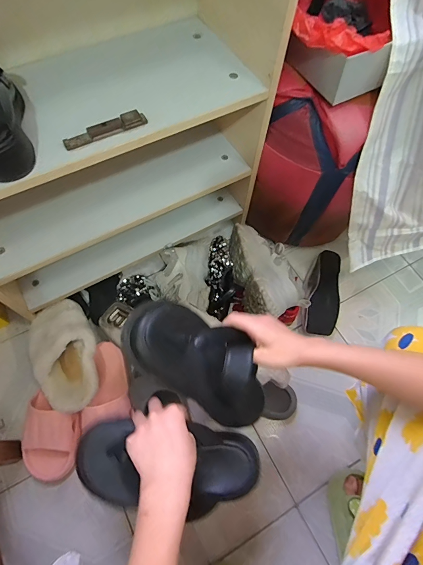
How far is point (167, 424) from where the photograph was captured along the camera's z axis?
374 mm

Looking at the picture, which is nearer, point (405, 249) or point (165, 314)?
point (165, 314)

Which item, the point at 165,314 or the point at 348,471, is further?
the point at 348,471

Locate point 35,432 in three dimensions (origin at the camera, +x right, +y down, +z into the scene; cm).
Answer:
(-34.3, 29.3, 62.4)

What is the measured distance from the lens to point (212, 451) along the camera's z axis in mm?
454

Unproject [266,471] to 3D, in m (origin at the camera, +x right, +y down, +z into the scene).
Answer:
(0.115, 0.396, 0.669)

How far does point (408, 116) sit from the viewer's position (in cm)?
55.2

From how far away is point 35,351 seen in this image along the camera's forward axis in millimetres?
658

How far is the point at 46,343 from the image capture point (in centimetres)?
64.9

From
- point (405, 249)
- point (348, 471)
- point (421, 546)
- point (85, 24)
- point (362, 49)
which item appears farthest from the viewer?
point (405, 249)

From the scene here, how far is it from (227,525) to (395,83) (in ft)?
2.767

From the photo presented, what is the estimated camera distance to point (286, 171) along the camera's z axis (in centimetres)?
66.1

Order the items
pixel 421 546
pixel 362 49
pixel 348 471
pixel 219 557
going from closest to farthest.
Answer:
pixel 421 546 < pixel 362 49 < pixel 219 557 < pixel 348 471

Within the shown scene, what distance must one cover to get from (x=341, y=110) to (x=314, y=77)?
7.1cm

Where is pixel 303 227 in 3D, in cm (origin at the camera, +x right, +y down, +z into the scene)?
(23.3, -13.9, 80.6)

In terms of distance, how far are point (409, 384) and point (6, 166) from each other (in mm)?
593

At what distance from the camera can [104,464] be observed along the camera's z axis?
445 millimetres

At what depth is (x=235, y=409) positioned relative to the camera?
45.6 cm

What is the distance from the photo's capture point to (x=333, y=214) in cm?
85.2

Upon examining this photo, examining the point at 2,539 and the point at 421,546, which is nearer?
the point at 421,546

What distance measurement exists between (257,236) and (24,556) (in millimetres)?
772

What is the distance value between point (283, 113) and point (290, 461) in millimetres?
704

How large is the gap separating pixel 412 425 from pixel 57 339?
2.027 ft
